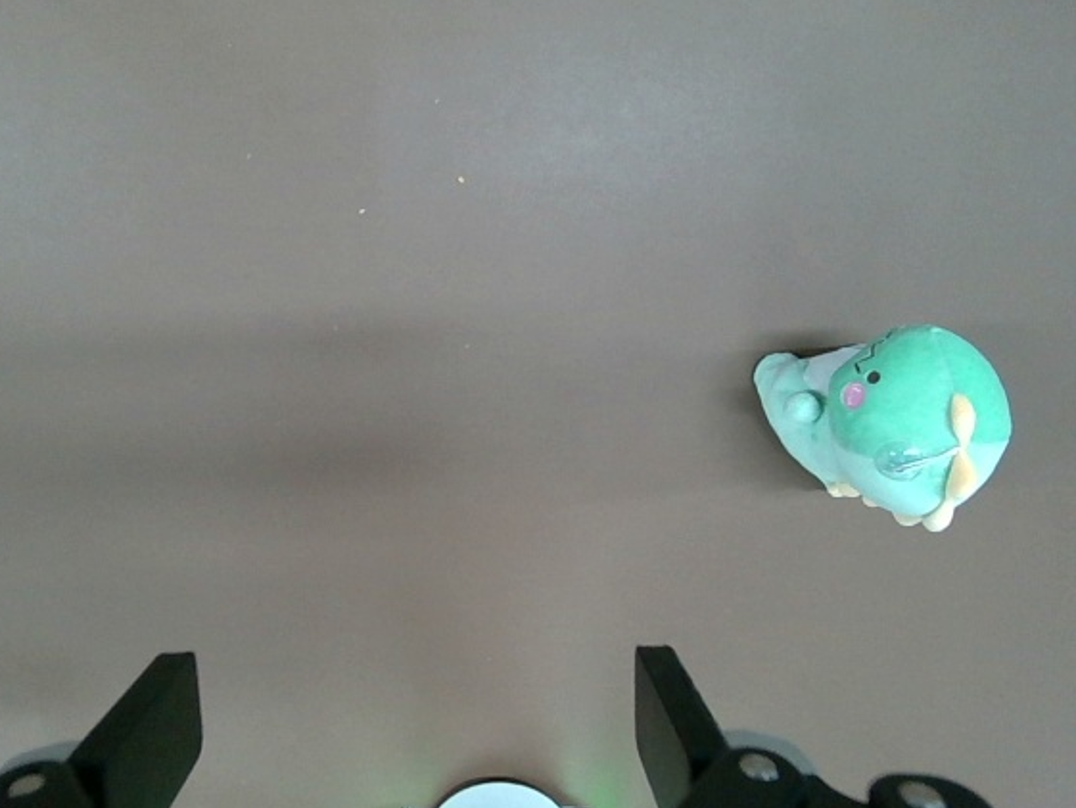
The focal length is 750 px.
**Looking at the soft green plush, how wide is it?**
0.154 m

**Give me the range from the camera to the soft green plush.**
0.456 m

